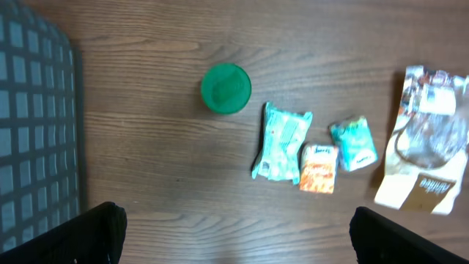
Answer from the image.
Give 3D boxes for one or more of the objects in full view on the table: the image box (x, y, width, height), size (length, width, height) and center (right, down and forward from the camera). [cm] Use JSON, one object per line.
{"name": "teal plastic wrapper", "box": [330, 116, 48, 56], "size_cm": [7.7, 5.6, 3.3], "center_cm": [18.7, 1.8, 38.1]}
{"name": "teal plastic wrapper", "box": [252, 102, 61, 83], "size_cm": [11.4, 7.4, 3.7], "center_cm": [7.4, 1.9, 37.8]}

